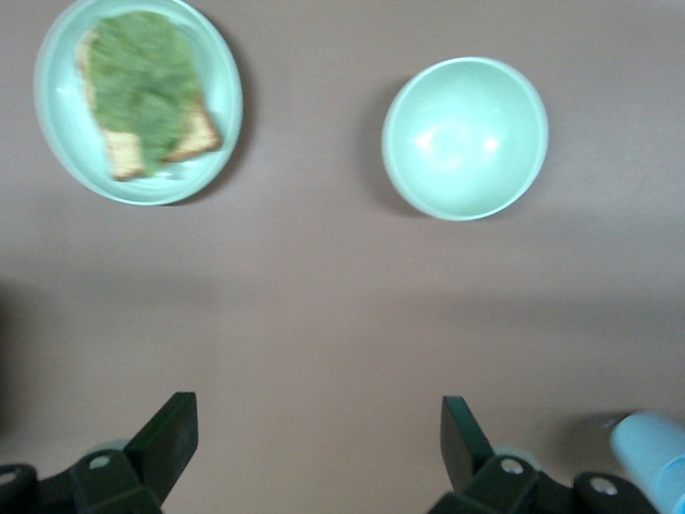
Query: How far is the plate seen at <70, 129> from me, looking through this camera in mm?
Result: 416 millimetres from the camera.
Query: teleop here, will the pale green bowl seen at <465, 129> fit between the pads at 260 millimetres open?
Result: yes
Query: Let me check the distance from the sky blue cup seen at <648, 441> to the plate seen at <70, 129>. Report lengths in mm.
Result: Somewhere around 650 millimetres.
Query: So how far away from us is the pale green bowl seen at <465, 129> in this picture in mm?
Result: 395 millimetres or so.
